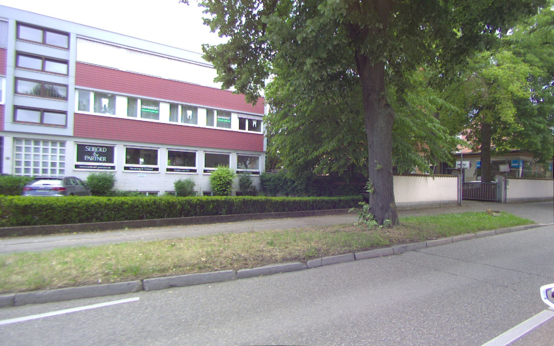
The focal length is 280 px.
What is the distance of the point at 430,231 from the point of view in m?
7.50

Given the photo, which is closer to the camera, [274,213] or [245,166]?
[274,213]

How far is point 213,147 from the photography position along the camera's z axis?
2201 centimetres

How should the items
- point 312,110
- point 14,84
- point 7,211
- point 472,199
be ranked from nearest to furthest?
point 7,211, point 312,110, point 14,84, point 472,199

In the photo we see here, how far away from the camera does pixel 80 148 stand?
1770 cm

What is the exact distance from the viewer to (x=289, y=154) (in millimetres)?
14174

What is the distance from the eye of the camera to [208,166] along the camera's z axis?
2189 centimetres

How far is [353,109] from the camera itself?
10.9 metres

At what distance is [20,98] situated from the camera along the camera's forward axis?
16189mm

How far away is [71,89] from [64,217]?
1349cm

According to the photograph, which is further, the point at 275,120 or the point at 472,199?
the point at 472,199

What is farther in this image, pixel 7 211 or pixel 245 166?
pixel 245 166

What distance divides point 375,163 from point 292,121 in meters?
6.51

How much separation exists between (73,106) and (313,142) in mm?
14833

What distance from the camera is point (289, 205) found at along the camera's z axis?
11.5 m

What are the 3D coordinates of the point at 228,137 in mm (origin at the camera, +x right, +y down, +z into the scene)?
(-4004, -2854, 22339)

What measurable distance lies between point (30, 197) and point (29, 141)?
12.7 metres

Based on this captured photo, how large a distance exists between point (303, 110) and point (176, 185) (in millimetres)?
10569

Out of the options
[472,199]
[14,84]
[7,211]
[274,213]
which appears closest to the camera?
[7,211]

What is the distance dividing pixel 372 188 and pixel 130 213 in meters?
6.94

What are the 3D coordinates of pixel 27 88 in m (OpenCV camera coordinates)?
(-14.40, -4.75, 16.28)

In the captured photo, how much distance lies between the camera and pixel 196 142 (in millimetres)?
21245

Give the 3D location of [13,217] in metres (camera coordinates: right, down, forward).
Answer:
(-6.72, 1.03, 7.19)
